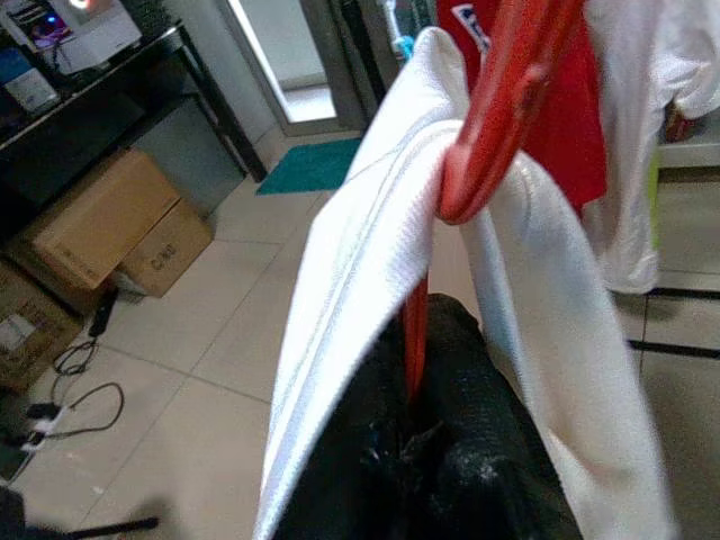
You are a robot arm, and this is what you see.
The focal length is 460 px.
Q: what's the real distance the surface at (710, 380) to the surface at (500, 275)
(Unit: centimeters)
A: 97.5
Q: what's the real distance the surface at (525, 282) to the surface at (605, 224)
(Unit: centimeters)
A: 67.5
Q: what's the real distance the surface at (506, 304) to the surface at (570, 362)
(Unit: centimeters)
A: 2.8
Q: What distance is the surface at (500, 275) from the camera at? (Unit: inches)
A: 3.0
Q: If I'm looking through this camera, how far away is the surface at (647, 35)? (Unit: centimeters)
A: 48.3
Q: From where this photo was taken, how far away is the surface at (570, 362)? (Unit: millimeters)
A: 94
